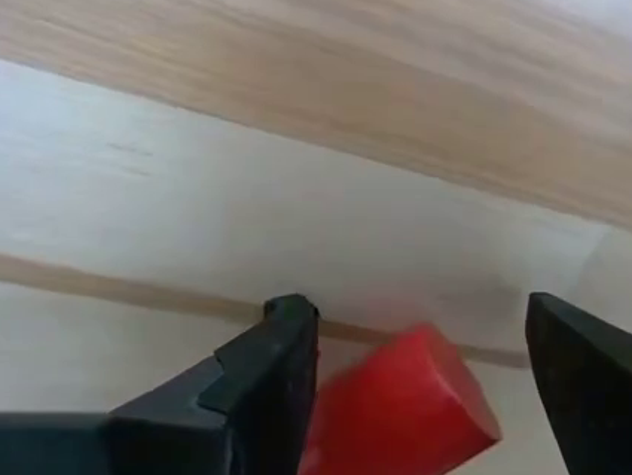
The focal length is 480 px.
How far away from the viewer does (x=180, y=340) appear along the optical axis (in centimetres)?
11.2

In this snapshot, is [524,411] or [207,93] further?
[524,411]

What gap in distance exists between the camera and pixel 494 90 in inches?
3.36

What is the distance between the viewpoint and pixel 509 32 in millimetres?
80

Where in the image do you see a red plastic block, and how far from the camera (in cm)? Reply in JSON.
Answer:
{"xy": [397, 411], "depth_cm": 9.4}

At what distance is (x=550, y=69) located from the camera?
0.08 meters

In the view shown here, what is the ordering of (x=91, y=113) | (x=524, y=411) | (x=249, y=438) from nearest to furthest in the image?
(x=249, y=438), (x=91, y=113), (x=524, y=411)

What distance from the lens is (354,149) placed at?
0.298ft

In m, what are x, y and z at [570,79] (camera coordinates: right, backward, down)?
(0.047, -0.084, -0.029)

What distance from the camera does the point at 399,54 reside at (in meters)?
0.08

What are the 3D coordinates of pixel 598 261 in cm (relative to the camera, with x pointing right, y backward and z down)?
(6.6, -10.5, 0.6)

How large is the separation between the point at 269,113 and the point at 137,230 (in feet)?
0.12

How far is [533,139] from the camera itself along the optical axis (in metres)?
0.09

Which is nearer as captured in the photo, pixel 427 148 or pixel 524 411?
pixel 427 148

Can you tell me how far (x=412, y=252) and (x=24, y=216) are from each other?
0.08 m

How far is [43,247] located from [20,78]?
33 mm

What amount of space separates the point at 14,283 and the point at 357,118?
0.251ft

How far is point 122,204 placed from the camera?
96 mm
